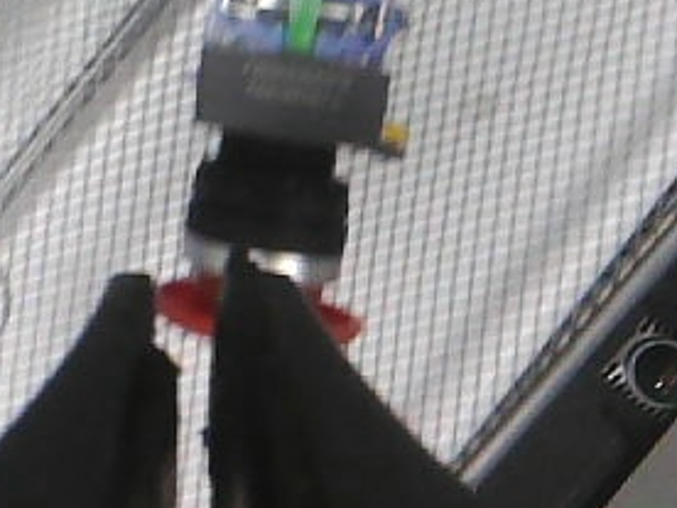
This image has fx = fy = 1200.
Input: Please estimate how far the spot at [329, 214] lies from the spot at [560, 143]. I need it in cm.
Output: 13 centimetres.
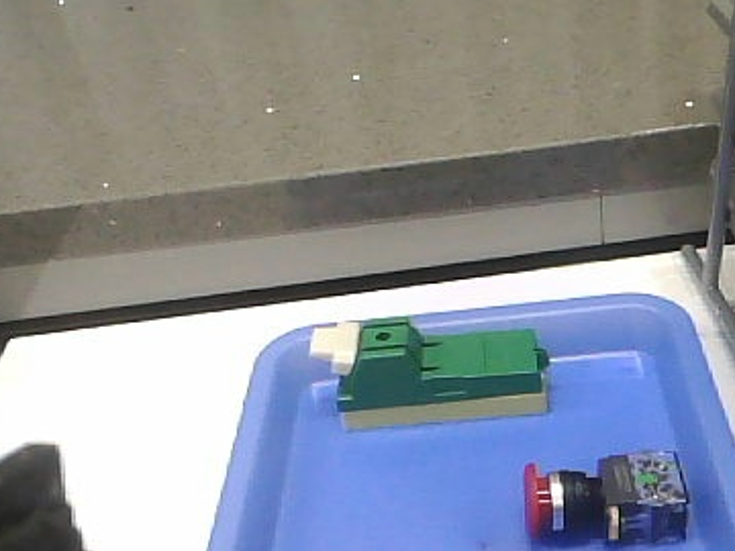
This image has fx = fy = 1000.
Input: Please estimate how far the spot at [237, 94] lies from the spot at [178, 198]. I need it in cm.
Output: 15 centimetres.
